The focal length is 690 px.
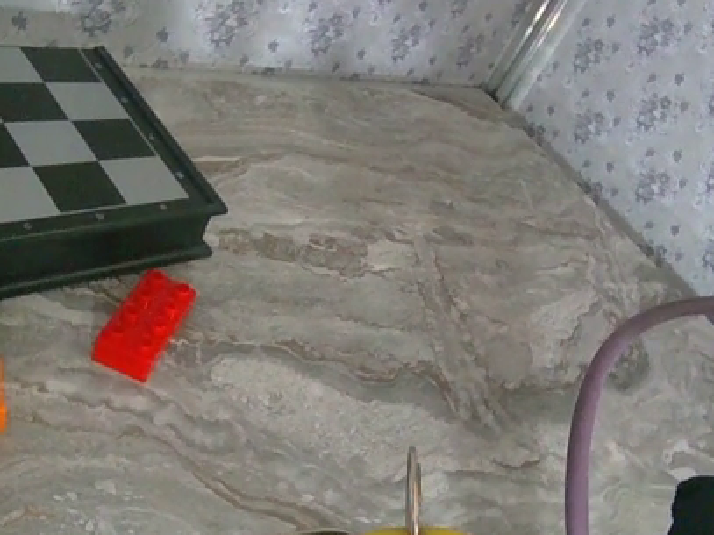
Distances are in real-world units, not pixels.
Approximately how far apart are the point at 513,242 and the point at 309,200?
207 mm

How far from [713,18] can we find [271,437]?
68.0 cm

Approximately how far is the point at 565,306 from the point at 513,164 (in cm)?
22.4

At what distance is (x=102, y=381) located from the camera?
14.69 inches

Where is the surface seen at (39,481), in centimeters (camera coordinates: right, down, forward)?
(-14.7, 10.0, 32.2)

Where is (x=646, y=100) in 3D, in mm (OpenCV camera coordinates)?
(348, -200, 817)

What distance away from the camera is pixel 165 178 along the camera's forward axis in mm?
449

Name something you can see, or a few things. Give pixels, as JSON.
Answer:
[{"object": "keyring", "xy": [414, 493]}]

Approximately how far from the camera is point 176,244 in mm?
449

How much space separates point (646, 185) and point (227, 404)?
2.089ft

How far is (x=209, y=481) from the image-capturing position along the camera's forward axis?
0.355m

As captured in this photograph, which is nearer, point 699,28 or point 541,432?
point 541,432

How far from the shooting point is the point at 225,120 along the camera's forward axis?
23.70 inches

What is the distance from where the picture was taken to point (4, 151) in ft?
1.344

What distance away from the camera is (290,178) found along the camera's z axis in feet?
1.898

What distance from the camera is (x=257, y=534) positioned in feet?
1.126

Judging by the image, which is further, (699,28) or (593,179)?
(593,179)

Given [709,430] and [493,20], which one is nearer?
[709,430]
